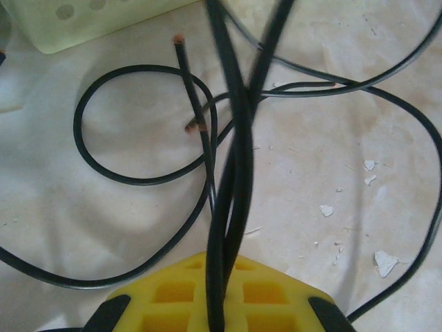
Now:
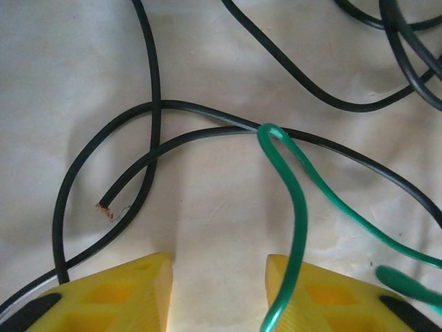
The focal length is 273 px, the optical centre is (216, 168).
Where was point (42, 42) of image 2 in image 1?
out of view
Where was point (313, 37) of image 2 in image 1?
[67, 215]
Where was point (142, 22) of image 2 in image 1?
out of view
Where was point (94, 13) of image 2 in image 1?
out of view
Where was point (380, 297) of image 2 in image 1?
on the gripper
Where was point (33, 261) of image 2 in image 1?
out of view
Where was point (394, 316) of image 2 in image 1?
on the gripper
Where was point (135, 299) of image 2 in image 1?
on the gripper
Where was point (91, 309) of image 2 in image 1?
on the gripper
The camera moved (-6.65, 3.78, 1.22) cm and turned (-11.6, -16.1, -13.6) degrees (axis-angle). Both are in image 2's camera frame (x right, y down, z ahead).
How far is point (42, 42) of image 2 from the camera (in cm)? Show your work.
Same point in image 1: out of view, so can't triangulate
Depth by eye ~ 10.1 cm
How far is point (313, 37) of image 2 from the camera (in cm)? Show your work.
Same point in image 1: (67, 215)
Lens distortion: small
Without the rotation = (67, 215) rotated by (11.6, 16.1, 13.6) degrees = (155, 134)
Parallax in x = 155 - 313 = -158 px
Pixels from centre = 155 - 216 = -61 px
Depth = (focal length * move right - pixels from centre * move ahead) / parallax = (273 * (-6.65) - (-61) * 1.22) / (-158) = (-1815.45 - (-74.42)) / (-158) = -1741.03 / (-158) = 11.0 cm
